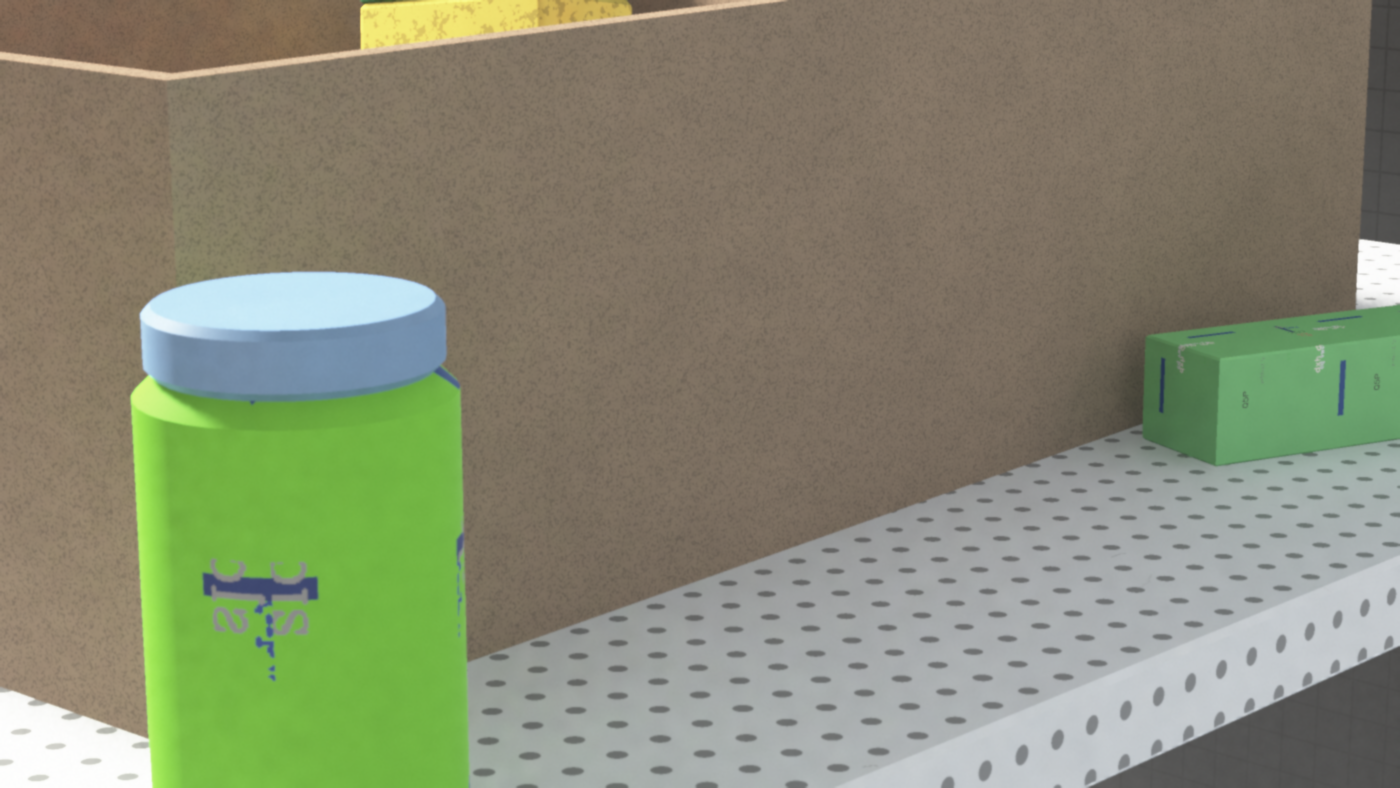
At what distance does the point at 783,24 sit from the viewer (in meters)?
0.854

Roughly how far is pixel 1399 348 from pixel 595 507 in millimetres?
339

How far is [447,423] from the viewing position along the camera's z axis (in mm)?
613

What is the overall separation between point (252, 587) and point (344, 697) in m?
0.031

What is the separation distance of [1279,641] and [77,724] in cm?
34.3

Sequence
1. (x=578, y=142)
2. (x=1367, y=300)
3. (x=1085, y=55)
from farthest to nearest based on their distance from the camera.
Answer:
1. (x=1367, y=300)
2. (x=1085, y=55)
3. (x=578, y=142)

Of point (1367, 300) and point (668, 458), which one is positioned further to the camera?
point (1367, 300)

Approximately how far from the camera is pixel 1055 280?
98.7 cm

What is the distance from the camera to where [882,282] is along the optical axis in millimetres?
911

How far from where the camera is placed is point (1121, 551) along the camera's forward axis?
89.1 cm

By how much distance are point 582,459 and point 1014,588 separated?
13.8 centimetres

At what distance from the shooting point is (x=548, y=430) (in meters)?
0.802

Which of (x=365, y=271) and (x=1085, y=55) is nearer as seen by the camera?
(x=365, y=271)

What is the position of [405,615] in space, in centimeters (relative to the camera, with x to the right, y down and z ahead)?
(-6.2, 4.7, 60.8)

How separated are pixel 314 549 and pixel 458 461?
0.139 ft

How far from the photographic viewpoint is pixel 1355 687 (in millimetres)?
1443

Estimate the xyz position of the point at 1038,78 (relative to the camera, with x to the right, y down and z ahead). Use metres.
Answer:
(0.113, -0.105, 0.961)

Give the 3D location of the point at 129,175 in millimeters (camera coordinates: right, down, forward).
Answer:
(-138, -53, 696)

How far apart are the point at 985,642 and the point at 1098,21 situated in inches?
10.67

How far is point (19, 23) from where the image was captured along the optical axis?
3.664 ft

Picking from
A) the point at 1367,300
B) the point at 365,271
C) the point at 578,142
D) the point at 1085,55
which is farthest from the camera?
the point at 1367,300

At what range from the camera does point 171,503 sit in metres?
0.601

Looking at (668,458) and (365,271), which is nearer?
(365,271)
